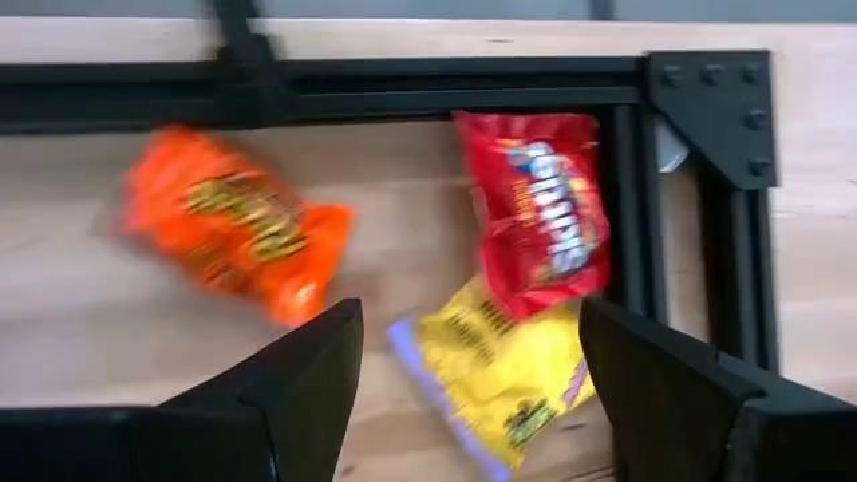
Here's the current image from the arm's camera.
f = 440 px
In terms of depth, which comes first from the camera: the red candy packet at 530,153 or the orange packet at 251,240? orange packet
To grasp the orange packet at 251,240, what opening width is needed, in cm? 4.6
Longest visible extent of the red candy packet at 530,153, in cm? 7.9
